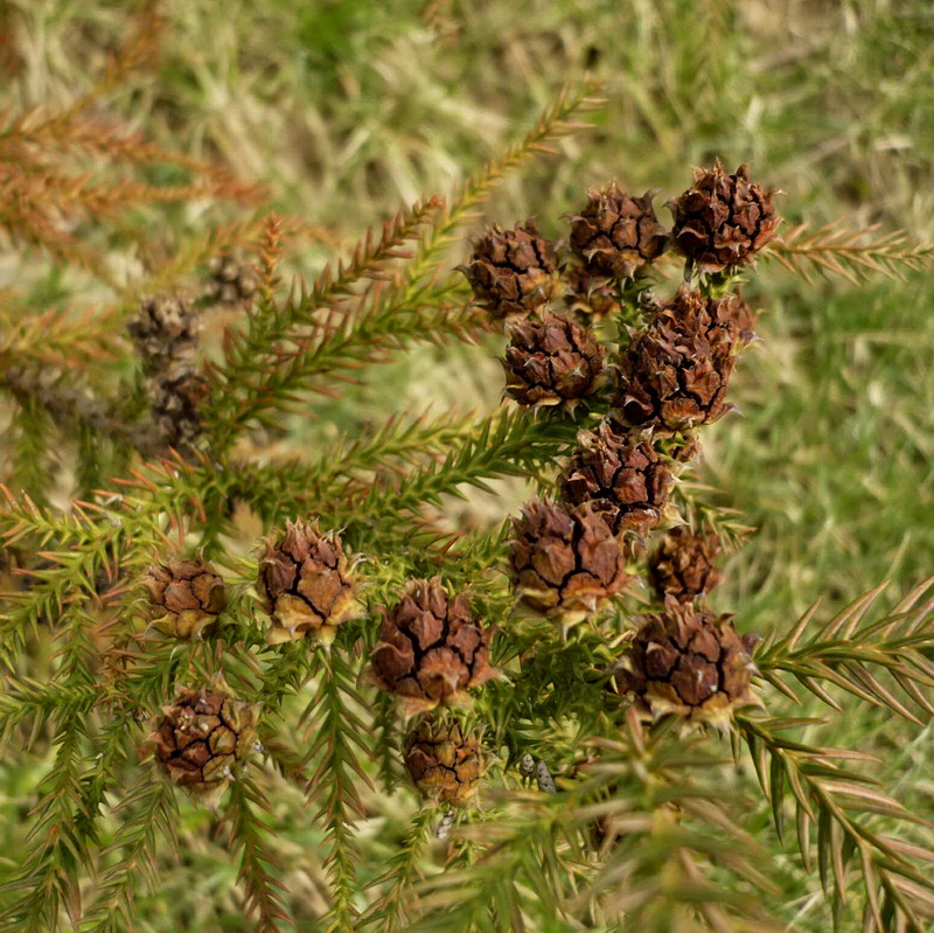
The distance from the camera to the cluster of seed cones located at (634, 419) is 8 inches.
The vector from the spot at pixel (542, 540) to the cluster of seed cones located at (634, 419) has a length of 1 inch.
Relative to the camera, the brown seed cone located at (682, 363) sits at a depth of 8 inches.
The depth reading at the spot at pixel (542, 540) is 8 inches.
